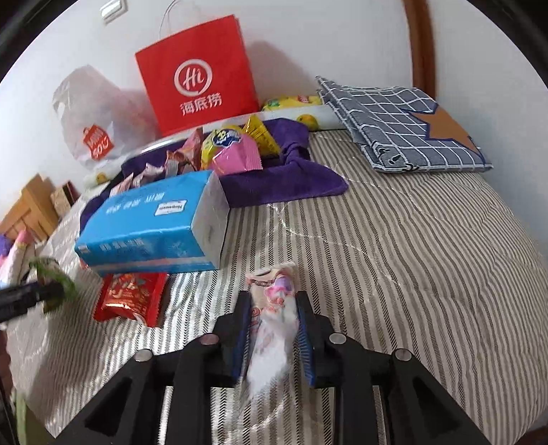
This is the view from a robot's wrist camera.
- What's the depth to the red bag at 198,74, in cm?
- 35.2 centimetres, roughly.
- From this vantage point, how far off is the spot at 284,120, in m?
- It's about 0.357 metres away.
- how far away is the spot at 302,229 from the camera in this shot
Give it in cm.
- Maybe 20.1 centimetres.
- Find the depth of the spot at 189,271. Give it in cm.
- It's roughly 17.9 centimetres from the lens.
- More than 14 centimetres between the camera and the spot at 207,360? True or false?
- False.
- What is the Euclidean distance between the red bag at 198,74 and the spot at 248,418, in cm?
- Somewhere around 51.0 centimetres.
